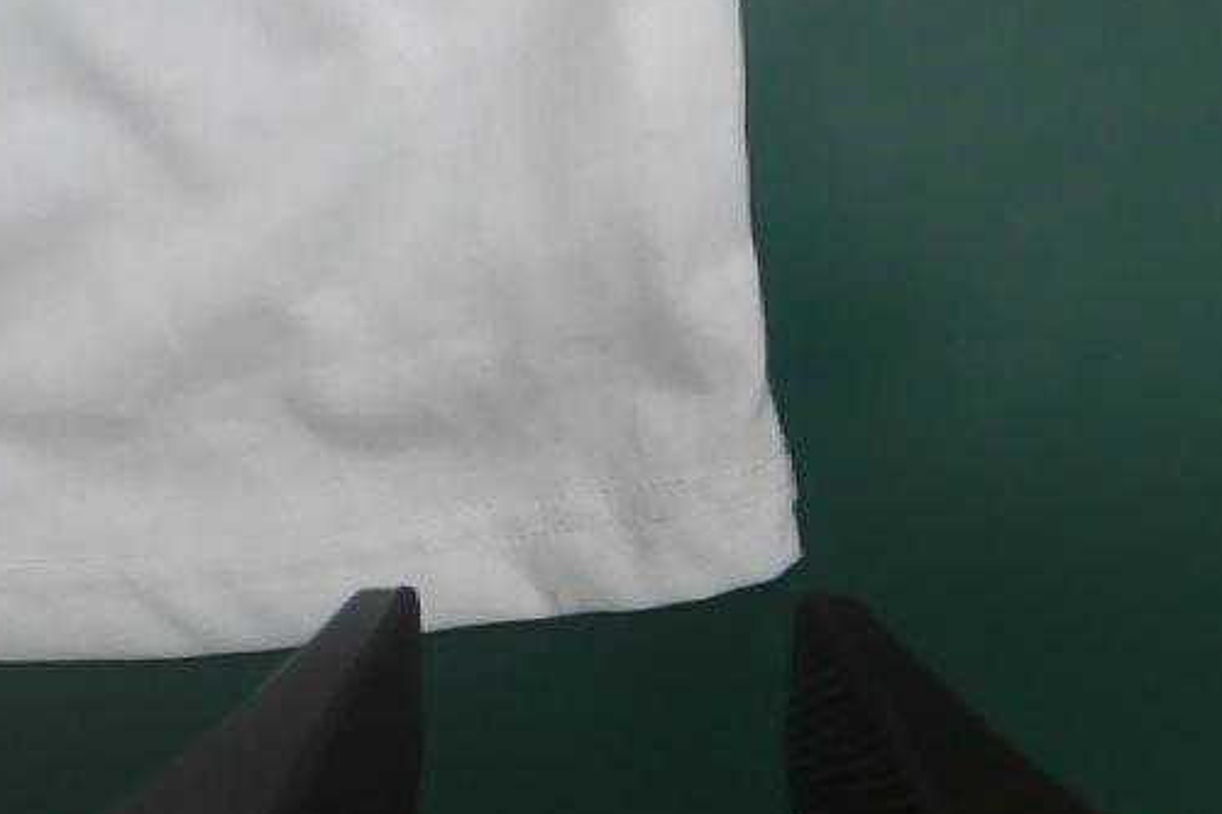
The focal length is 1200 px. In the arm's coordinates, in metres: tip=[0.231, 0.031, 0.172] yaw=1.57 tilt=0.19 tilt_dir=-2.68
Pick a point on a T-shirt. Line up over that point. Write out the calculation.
T-shirt: at (304, 248)
Going straight down, the gripper lands at: (644, 445)
Gap right in the picture ≈ -0.059 m
Gap up in the picture ≈ 0.034 m
Picture right, in the arm's axes = (cos(yaw), sin(yaw)) = (cos(1.57), sin(1.57)) = (0.001, 1.000)
Picture up, in the arm's axes = (-sin(yaw), cos(yaw)) = (-1.000, 0.001)
Move = gap right * picture right + gap up * picture up = -0.059 * (0.001, 1.000) + 0.034 * (-1.000, 0.001) = (-0.034, -0.059) m
Target = tip + move = (0.231, 0.031) + (-0.034, -0.059) = (0.197, -0.028) m
Length of the move = sqrt((-0.034)^2 + (-0.059)^2) = 0.068 m
Lined up before moving (within 0.02 m)? 0.068 >= 0.02, so no
